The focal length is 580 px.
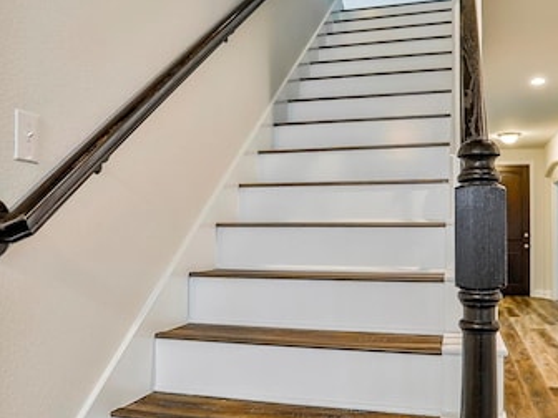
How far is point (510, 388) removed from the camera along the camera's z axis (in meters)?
3.80

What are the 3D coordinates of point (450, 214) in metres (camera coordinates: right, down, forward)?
(0.64, 0.02, 2.13)

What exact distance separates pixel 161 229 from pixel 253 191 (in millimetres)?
732

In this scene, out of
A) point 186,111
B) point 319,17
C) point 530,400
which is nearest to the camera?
point 186,111

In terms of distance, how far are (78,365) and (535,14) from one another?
385cm

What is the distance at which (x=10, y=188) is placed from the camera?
1363 millimetres

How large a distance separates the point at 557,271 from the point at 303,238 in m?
7.91

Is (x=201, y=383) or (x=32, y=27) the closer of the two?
(x=32, y=27)

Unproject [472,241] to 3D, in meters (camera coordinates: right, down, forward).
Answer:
(0.34, 0.06, 0.98)

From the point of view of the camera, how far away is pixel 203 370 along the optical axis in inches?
73.5

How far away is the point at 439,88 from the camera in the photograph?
3.38 m

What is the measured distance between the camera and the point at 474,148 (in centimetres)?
101

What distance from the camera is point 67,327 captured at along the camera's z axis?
1527 mm

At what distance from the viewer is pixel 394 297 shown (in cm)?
194

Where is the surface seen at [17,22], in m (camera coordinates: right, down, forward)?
(-0.60, -0.43, 1.40)

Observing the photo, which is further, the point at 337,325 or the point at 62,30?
the point at 337,325

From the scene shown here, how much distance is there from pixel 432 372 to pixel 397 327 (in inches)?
12.1

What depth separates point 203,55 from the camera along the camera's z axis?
2.12 m

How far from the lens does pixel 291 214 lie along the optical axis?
263 cm

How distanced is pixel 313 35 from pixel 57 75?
9.43 feet

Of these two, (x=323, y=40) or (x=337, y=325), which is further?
(x=323, y=40)

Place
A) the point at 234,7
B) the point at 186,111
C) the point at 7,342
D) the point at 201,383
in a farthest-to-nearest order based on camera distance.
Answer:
the point at 234,7
the point at 186,111
the point at 201,383
the point at 7,342

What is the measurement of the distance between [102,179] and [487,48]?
4062mm
